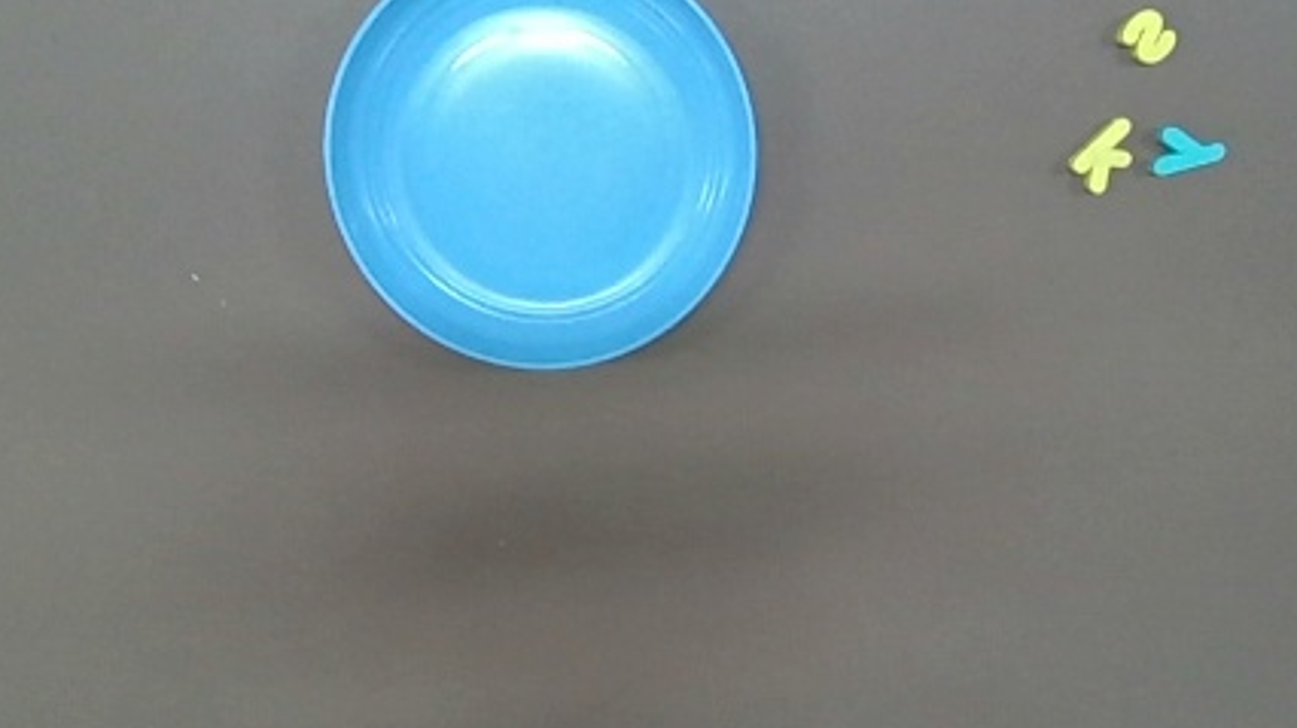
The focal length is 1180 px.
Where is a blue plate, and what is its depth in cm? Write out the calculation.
Location: (537, 144)
Endpoints: (324, 152), (756, 152)
Size in pixels = 756 - 324 = 432 px
Actual size ≈ 19.8 cm
Depth = focal length · actual size / size in pixels = 1180 · 19.8 / 432 = 54.1 cm
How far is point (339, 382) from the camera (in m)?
0.593
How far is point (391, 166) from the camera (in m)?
0.556
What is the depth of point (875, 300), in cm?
58.8
